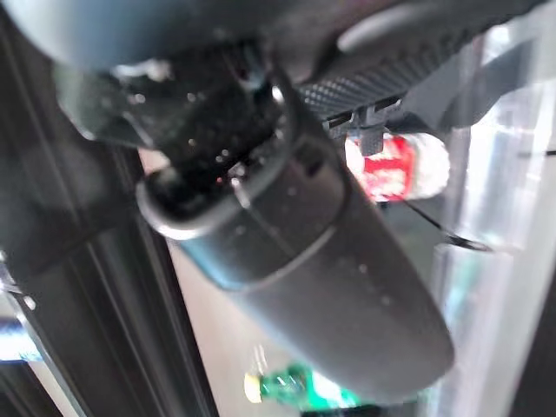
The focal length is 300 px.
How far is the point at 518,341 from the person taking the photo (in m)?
0.315

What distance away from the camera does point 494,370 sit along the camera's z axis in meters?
0.320

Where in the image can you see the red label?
(387, 166)
